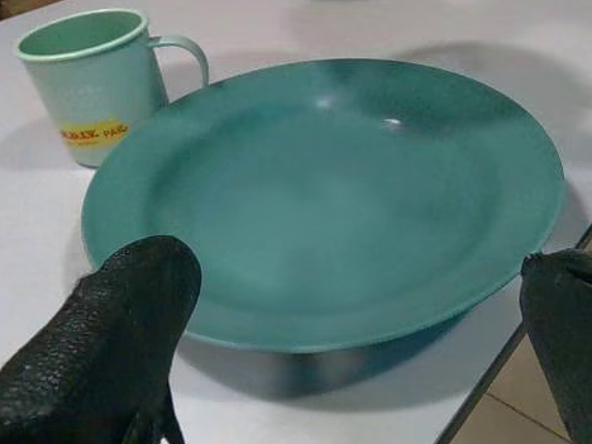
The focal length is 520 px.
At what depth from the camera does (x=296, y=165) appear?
30.0 cm

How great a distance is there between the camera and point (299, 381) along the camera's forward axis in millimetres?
202

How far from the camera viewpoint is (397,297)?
207mm

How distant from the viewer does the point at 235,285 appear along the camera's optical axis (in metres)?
0.23

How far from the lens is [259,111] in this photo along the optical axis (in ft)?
1.09

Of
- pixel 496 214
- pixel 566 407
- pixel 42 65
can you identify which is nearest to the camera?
pixel 566 407

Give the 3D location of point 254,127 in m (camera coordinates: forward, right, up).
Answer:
(0.328, -0.026, 0.059)

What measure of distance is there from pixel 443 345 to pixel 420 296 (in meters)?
0.02

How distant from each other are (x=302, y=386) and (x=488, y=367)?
0.07 m

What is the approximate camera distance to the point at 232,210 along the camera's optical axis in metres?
0.28

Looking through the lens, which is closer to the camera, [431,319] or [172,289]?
[172,289]

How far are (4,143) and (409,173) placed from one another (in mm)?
294

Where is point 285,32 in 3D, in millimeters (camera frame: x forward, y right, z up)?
(479, -10, 175)

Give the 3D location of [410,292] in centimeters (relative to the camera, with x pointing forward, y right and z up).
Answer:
(20.9, 4.7, -2.9)

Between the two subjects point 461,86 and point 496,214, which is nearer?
point 496,214

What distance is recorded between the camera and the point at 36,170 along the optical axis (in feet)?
1.14

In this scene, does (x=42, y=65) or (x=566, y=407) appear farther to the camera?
(x=42, y=65)

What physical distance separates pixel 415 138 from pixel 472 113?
3.4 centimetres

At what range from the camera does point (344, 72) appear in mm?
335

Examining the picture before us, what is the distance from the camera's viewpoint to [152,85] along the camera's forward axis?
32.3cm

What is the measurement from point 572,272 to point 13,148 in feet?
1.28

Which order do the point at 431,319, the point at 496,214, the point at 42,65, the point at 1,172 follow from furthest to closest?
the point at 1,172 > the point at 42,65 > the point at 496,214 > the point at 431,319

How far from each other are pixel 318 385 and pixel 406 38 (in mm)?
332
